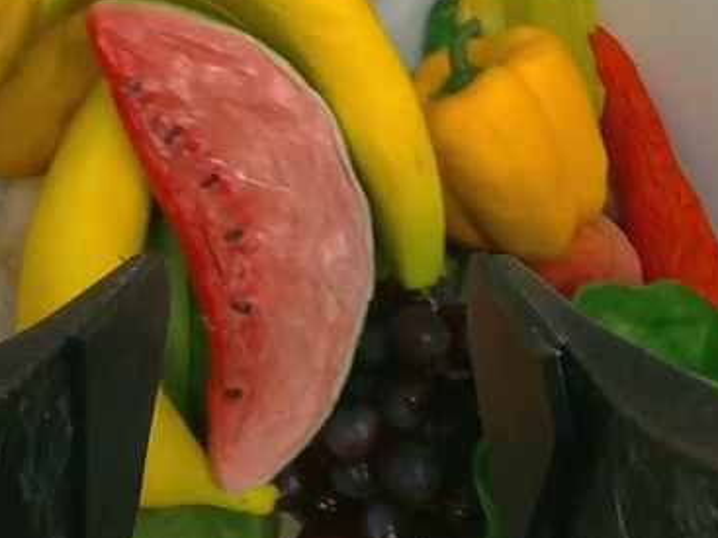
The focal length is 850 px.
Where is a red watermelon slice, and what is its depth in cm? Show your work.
Position in the image: (233, 132)
Edge pixels: (199, 16), (316, 429)
Size in the image = √((316 − 199)² + (429 − 16)²) = 429 px
True size ≈ 12.9 cm
Distance = focal length × true size ÷ size in the image = 850 × 12.9 ÷ 429 = 25.6 cm
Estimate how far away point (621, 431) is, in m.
0.073
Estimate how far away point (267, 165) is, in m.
0.259
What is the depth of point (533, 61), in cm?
29.8
